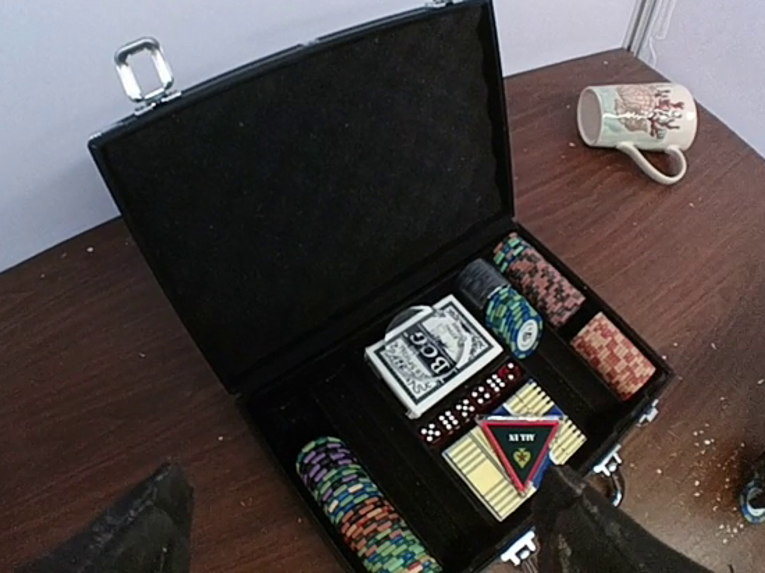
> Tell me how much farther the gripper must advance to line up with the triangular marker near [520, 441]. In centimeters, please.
The along-axis distance from the fingertips to the triangular marker near [520, 441] works out to 15.8cm.
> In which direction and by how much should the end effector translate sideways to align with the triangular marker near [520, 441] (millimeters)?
The lateral move that lines the hand up with the triangular marker near [520, 441] is 113mm right.
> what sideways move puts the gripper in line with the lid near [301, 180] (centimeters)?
The side-to-side move that centers the gripper on the lid near [301, 180] is 4.1cm left.
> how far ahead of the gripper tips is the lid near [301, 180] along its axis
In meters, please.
Along the tool axis, the lid near [301, 180] sits beyond the tool tip by 0.232m.
